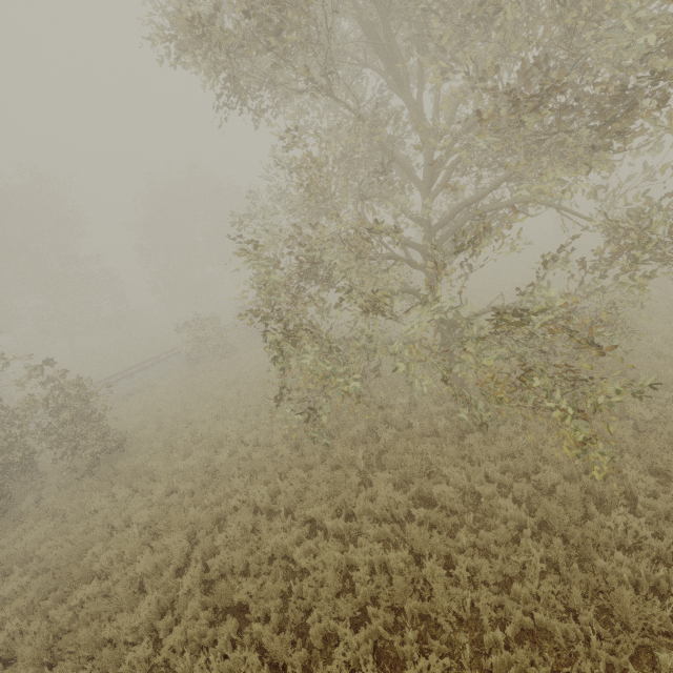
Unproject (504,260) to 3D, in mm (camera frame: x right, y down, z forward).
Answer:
(12414, -5643, 24906)

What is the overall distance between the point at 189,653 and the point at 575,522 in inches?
291

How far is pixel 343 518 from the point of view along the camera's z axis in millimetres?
7680

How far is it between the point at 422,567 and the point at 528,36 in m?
10.1

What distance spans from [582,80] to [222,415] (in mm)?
14309

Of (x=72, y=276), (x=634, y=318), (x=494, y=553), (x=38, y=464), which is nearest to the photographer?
(x=494, y=553)

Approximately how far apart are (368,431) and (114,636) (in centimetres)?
732

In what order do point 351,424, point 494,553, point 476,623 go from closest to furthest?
point 476,623
point 494,553
point 351,424

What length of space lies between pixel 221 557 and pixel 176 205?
110 feet

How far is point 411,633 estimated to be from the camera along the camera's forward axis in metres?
5.36

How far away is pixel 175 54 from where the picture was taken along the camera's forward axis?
6438 millimetres

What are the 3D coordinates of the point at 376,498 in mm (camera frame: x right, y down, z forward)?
(896, 3597, 7449)

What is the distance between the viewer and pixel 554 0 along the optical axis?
4539 mm

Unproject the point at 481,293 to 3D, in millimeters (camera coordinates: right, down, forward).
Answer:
(8043, -2369, 18719)

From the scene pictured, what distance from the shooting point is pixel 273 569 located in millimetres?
6965

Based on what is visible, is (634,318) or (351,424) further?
(634,318)

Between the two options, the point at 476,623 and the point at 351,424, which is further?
the point at 351,424

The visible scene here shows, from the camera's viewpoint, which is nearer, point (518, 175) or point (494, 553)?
point (494, 553)

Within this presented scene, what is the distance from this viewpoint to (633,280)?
6465 millimetres

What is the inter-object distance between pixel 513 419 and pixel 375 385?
4.75 meters

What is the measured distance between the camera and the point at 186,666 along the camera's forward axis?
228 inches

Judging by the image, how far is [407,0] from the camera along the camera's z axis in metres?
6.43
